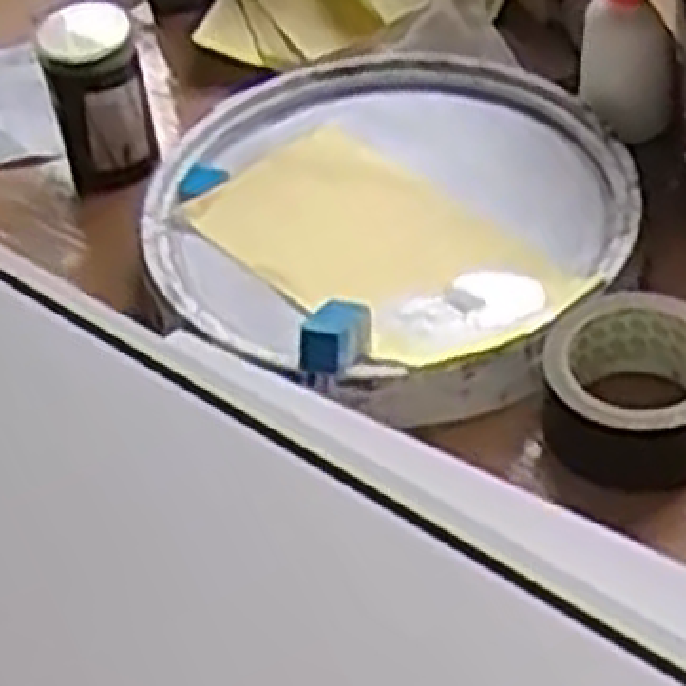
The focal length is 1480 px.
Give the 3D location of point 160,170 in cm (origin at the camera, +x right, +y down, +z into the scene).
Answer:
(-10.5, -10.0, 86.0)

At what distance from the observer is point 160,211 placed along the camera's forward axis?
33.44 inches

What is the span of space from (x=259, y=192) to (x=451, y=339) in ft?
0.528

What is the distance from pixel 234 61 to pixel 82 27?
0.118 meters

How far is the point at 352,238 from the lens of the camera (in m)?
0.859

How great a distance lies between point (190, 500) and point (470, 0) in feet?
1.740

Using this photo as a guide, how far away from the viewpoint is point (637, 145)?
87.1 centimetres

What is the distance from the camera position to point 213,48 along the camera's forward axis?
94.8 cm

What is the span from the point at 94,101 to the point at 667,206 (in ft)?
1.102

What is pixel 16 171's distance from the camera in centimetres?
90.9

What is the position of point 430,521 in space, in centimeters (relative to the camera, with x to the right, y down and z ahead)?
(2.4, 4.9, 40.7)

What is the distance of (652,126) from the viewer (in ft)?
2.833

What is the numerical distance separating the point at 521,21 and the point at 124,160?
0.899 ft

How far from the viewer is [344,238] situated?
86.0 centimetres

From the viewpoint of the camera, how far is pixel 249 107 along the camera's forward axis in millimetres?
885

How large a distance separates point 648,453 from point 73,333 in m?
0.361

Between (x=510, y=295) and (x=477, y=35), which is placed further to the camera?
(x=477, y=35)

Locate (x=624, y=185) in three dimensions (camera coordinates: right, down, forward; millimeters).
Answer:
(161, -90, 836)

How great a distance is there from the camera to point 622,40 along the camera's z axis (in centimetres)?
84.2
